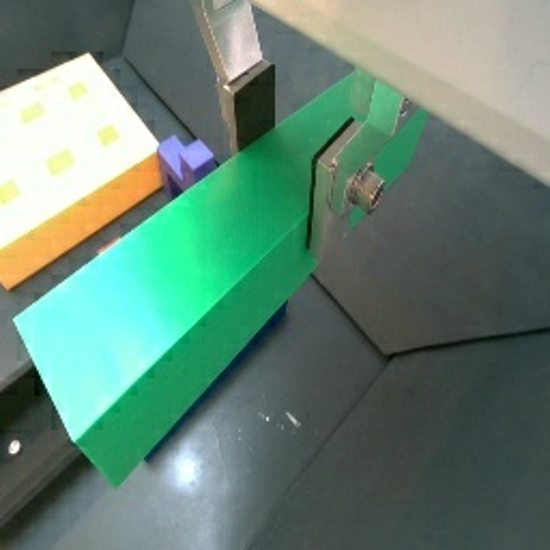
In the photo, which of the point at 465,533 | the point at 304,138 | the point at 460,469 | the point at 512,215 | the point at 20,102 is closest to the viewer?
the point at 304,138

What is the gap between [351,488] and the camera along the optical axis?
295 millimetres

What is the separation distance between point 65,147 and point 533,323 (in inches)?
22.60

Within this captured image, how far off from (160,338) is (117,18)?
0.681 meters

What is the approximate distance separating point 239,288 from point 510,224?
0.322 m

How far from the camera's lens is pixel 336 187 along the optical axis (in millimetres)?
120

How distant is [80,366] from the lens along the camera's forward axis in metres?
0.097

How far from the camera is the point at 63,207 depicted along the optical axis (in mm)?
408

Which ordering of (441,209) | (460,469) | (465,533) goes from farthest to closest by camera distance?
(441,209)
(460,469)
(465,533)

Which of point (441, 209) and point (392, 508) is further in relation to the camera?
point (441, 209)

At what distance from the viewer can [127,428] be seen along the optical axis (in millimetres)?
102

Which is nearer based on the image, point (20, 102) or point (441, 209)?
point (441, 209)

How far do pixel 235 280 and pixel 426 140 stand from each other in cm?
32.4

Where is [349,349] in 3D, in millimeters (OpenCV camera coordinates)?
(97, 68, 405)

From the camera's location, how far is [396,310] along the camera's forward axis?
387mm

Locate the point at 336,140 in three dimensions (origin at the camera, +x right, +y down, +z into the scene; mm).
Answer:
(25, -37, 123)

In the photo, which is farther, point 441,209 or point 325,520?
point 441,209

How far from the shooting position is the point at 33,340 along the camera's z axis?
0.328 feet

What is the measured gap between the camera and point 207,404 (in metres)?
0.366

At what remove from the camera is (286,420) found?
0.364m

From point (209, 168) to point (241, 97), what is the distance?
264mm

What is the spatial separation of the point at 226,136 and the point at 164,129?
12.2 cm

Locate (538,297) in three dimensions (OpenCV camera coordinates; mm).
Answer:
(255, 16, 315)
